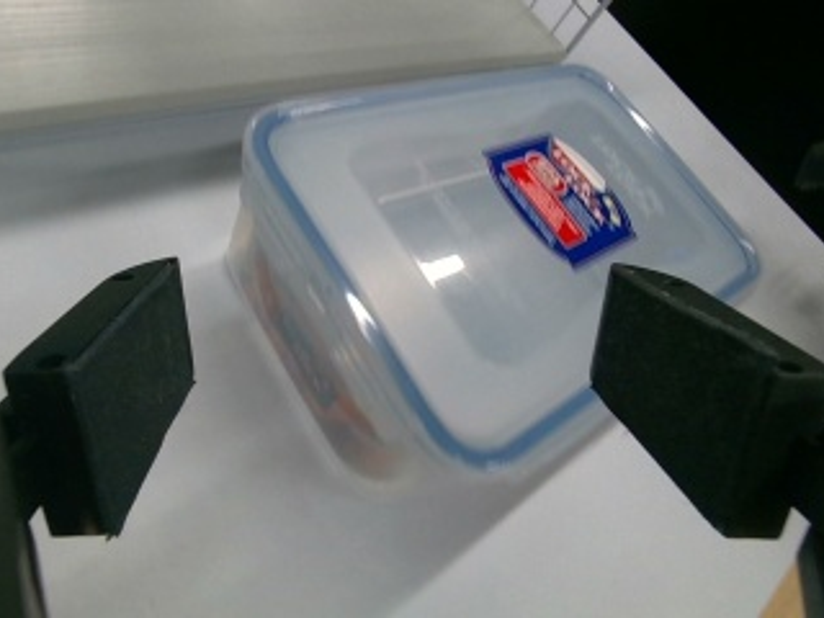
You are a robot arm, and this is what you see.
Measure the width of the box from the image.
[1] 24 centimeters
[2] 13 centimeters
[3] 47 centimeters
[2] 13 centimeters
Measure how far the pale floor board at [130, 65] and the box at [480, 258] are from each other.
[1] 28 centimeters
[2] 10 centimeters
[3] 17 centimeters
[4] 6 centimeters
[3] 17 centimeters
